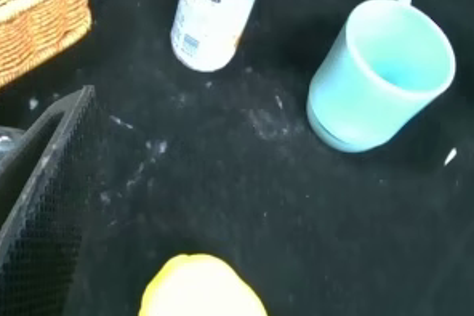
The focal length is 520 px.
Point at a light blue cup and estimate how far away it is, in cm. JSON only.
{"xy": [348, 113], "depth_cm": 36.0}
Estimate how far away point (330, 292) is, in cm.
33.4
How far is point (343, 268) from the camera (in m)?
0.34
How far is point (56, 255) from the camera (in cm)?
10.2
